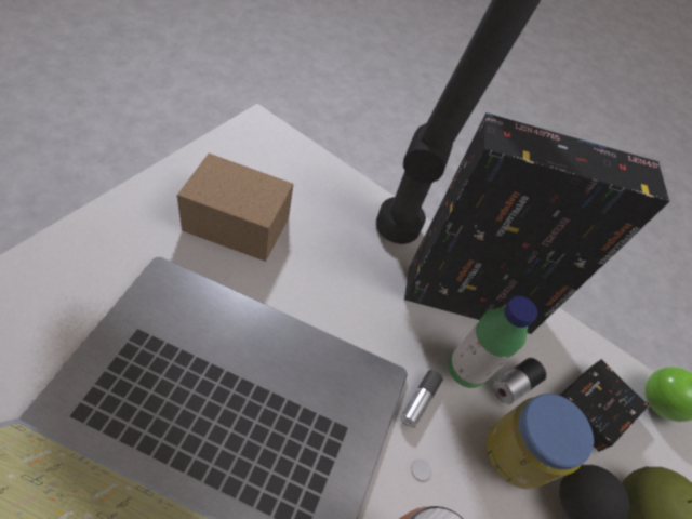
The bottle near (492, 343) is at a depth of 531 mm.
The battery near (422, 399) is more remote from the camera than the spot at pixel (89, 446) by 82 mm.
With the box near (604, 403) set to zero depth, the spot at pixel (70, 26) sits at 1404 mm.
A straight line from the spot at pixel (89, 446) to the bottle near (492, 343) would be 421 mm long.
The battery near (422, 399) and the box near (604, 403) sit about 228 mm from each other.
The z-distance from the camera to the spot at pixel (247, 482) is 497 mm.
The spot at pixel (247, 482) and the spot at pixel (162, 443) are 94 mm apart.
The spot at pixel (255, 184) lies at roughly 648 mm from the camera.
